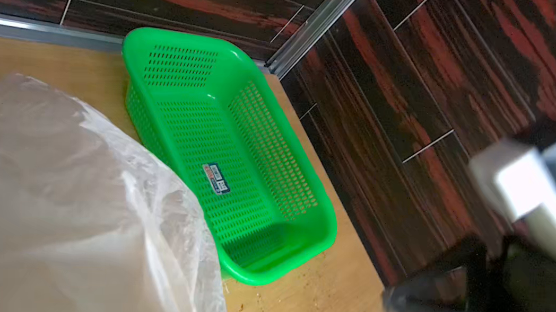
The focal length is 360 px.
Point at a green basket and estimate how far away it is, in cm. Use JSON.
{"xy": [203, 107], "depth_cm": 65.7}
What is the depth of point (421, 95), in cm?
69.8
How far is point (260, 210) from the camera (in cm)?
63.6
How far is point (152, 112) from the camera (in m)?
0.455
